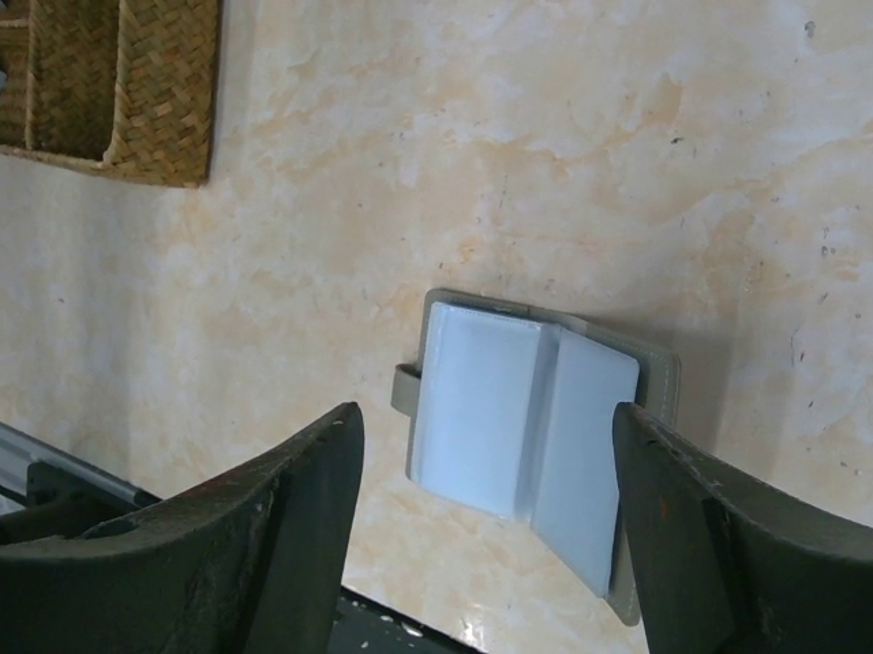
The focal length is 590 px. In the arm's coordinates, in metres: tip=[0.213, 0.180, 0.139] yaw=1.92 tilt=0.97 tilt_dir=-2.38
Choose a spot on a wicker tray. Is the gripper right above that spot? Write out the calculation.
Wicker tray: pixel (104, 47)
Going straight down, the gripper lands at: (607, 382)
Gap right in the image ≈ -0.366 m
Gap up in the image ≈ 0.211 m
Image right, in the arm's axes = (cos(yaw), sin(yaw)) = (cos(1.92), sin(1.92)) = (-0.342, 0.940)
Image up, in the arm's axes = (-sin(yaw), cos(yaw)) = (-0.940, -0.342)
Move = gap right × image right + gap up × image up = -0.366 × (-0.342, 0.940) + 0.211 × (-0.940, -0.342) = (-0.073, -0.416) m
Target = tip + move = (0.213, 0.180) + (-0.073, -0.416) = (0.140, -0.236) m
Distance to move = √((-0.073)² + (-0.416)²) = 0.422 m
Lined up (within 0.02 m)? 0.422 ≥ 0.02, so no
